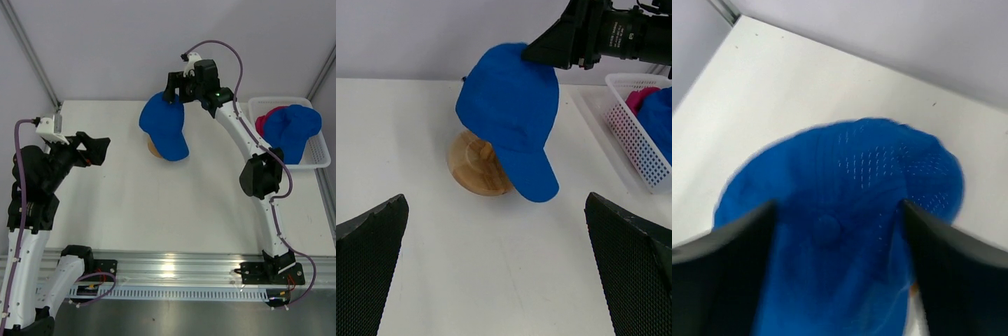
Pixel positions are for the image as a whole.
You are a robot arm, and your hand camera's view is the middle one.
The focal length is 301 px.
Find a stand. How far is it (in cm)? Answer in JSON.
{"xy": [472, 166], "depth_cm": 57.1}
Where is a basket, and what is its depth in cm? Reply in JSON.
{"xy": [635, 159], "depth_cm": 72.0}
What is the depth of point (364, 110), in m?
0.599
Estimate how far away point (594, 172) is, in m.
0.695
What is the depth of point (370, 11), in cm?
55.5
